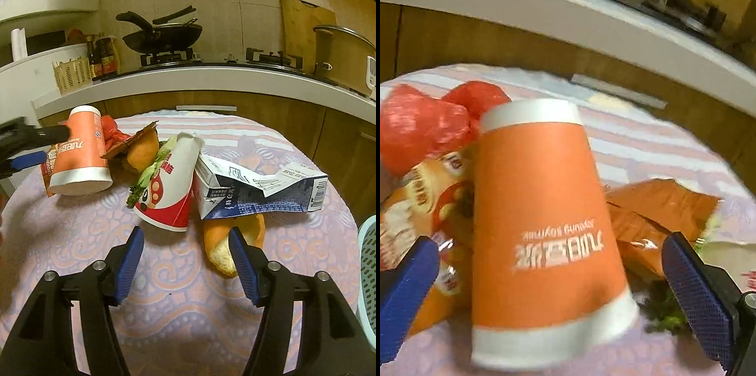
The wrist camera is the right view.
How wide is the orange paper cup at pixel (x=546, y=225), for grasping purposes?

It measures about 6.6 centimetres.

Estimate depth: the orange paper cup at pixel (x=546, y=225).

Looks like 12.3 centimetres.

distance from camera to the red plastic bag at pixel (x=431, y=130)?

It's about 15.9 centimetres away.

